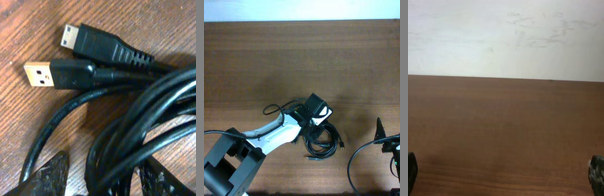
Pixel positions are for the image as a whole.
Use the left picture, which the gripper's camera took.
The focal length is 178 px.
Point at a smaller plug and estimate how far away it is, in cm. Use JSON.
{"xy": [76, 38], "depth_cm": 8.6}
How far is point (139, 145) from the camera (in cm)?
7.4
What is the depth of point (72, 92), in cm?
9.7
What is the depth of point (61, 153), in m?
0.088
